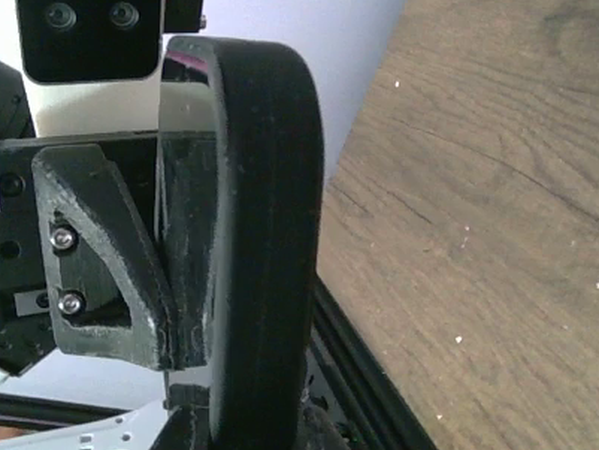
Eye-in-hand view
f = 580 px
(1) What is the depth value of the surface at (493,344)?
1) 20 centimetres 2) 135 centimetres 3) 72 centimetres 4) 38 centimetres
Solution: 4
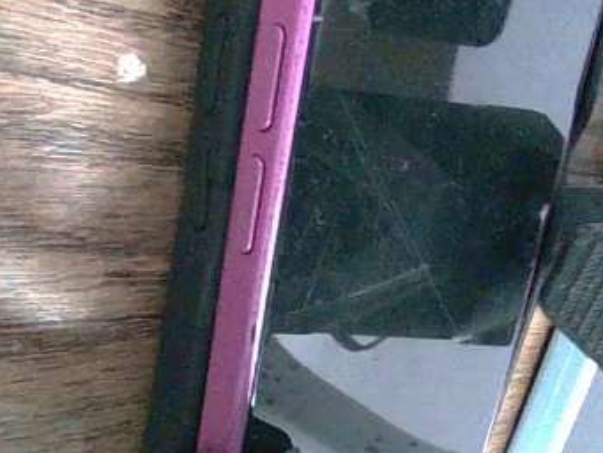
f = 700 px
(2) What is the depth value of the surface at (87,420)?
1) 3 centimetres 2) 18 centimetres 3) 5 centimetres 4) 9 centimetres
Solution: 4
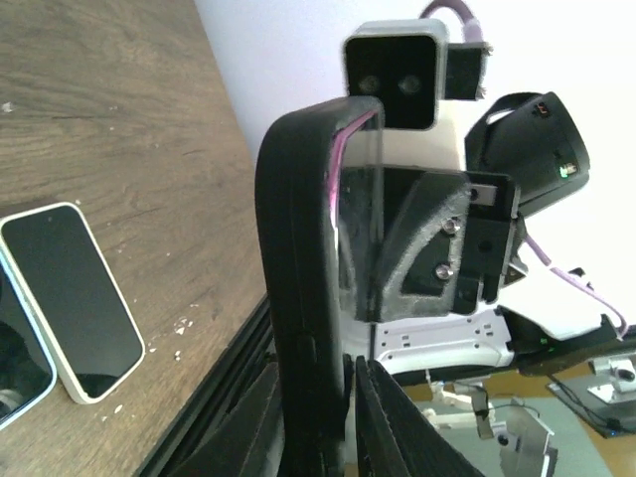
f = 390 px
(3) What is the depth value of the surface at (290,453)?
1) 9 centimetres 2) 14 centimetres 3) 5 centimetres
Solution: 1
